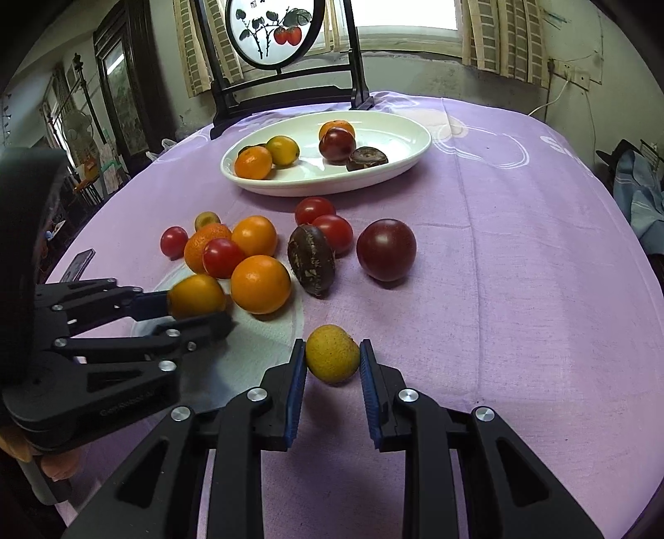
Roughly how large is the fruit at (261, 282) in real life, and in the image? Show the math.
True size ≈ 3.5 cm
Endpoints: (246, 310), (275, 259)
Size in pixels = √((275 − 246)² + (310 − 259)²) = 59 px
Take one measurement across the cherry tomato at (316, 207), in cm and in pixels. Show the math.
True size ≈ 3.0 cm
Endpoints: (295, 216), (330, 202)
Size in pixels = √((330 − 295)² + (216 − 202)²) = 38 px
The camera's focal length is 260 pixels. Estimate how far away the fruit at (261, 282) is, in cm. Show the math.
Distance = focal length × true size / size in pixels = 260 × 3.5 / 59 = 15.4 cm
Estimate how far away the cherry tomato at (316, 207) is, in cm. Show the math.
Distance = focal length × true size / size in pixels = 260 × 3.0 / 38 = 20.5 cm
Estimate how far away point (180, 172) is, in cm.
36.6
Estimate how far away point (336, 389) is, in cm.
12.7
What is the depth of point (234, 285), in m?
0.15
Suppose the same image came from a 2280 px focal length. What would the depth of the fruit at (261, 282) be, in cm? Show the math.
Distance = focal length × true size / size in pixels = 2280 × 3.5 / 59 = 135.3 cm
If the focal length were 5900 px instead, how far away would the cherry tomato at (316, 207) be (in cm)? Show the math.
Distance = focal length × true size / size in pixels = 5900 × 3.0 / 38 = 465.8 cm
